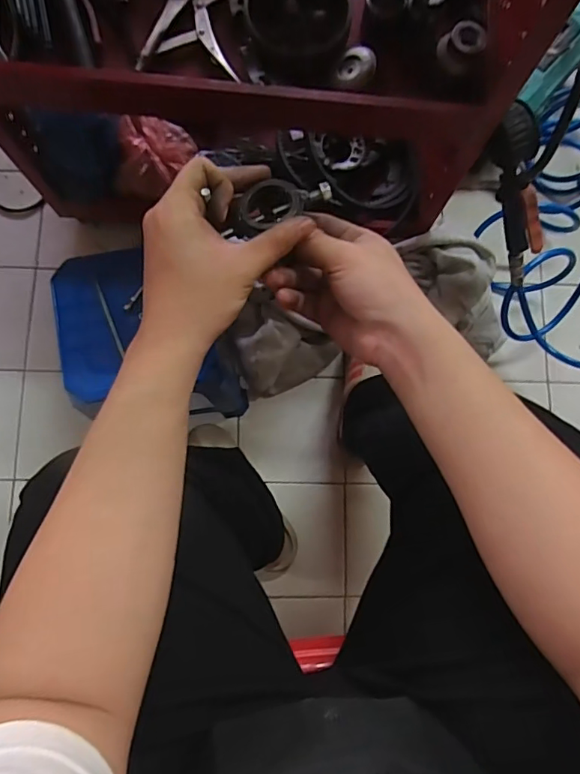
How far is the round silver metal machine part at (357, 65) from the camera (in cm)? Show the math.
Edge pixels: (354, 46), (354, 90)
True span ≈ 5.6 cm
Span in the image = 90 - 46 = 44 px
Focal length ≈ 500 px
Distance = focal length × true span / span in the image = 500 × 5.6 / 44 = 63.6 cm
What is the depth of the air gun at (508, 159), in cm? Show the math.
Edge pixels: (515, 102), (514, 286)
True span ≈ 26.2 cm
Span in the image = √((515 - 514)² + (286 - 102)²) = 184 px
Distance = focal length × true span / span in the image = 500 × 26.2 / 184 = 71.2 cm
